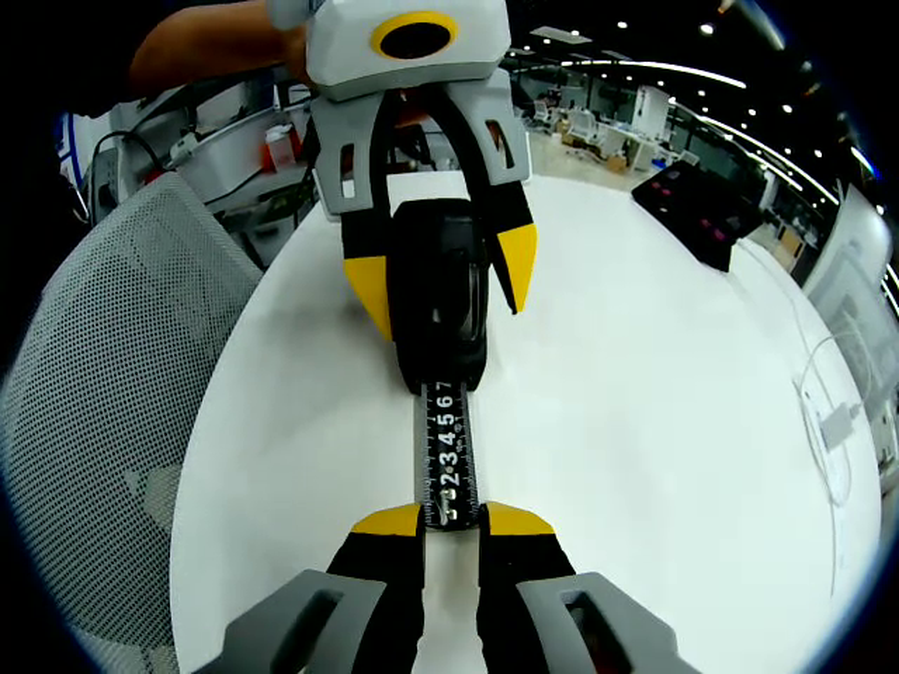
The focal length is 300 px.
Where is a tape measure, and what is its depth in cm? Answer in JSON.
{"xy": [451, 504], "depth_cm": 11.4}
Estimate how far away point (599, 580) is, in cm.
4.9
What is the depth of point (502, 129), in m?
0.107
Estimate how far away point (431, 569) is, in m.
0.107
